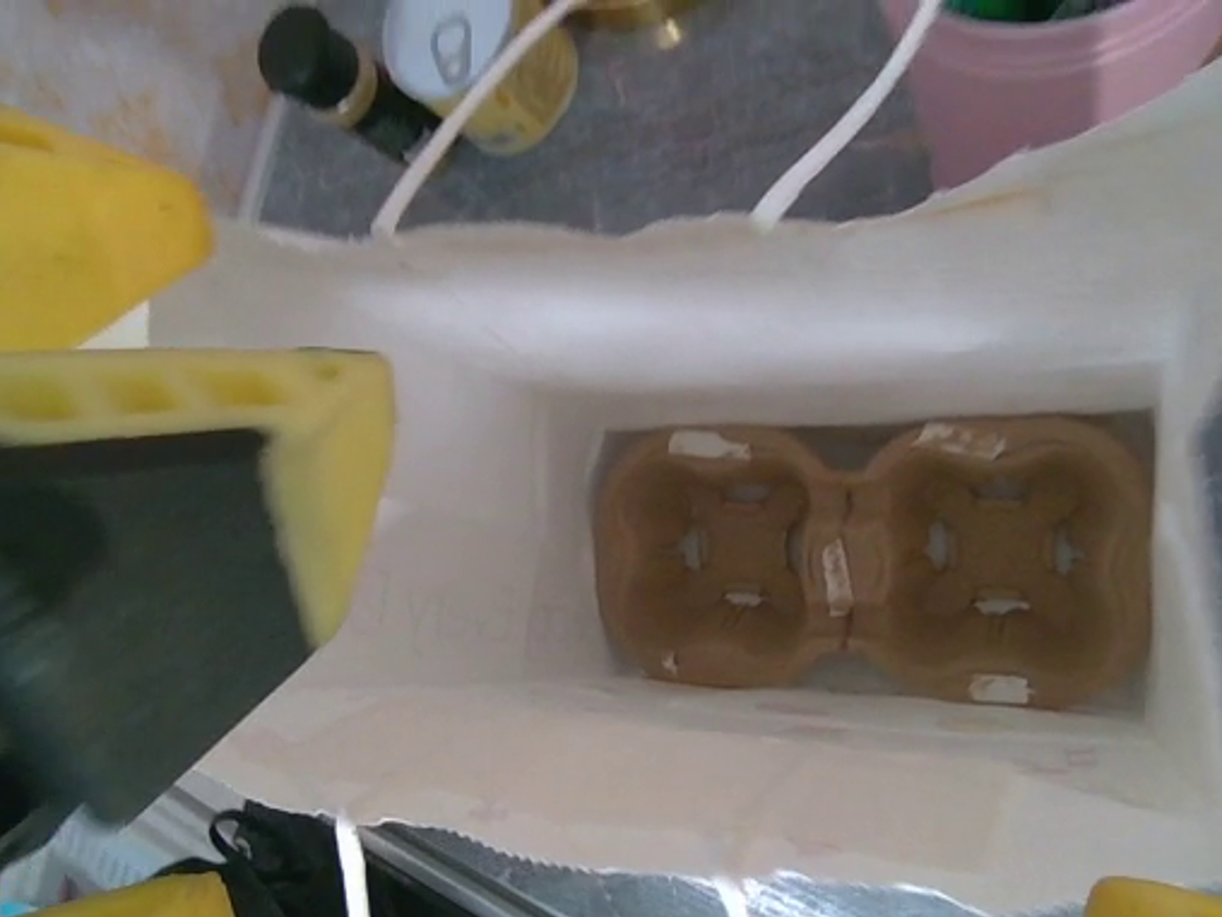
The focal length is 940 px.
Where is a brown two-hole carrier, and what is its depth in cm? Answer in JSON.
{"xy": [874, 554], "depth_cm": 35.8}
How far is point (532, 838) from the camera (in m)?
0.165
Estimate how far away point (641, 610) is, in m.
0.409
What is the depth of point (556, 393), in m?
0.352
